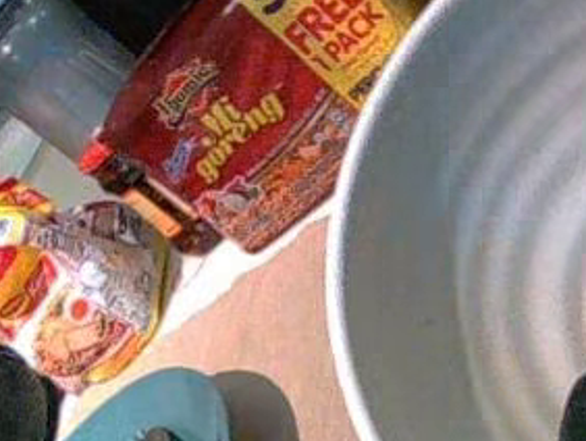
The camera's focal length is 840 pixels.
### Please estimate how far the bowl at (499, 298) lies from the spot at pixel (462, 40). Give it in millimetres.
47mm.

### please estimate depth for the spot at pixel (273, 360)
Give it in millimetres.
408mm.

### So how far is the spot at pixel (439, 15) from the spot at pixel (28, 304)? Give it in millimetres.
480mm.

